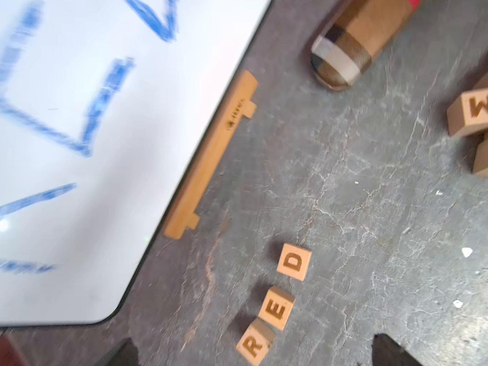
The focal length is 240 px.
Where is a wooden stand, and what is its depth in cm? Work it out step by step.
Pixel: (237, 107)
Endpoints: (172, 238), (253, 76)
Size in pixels = √((253 − 172)² + (238 − 76)²) = 181 px
True size ≈ 19.4 cm
Distance = focal length × true size ÷ size in pixels = 240 × 19.4 ÷ 181 = 25.7 cm
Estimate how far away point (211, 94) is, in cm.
26.8
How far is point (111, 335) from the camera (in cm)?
34.7
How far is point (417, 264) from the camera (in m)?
0.251
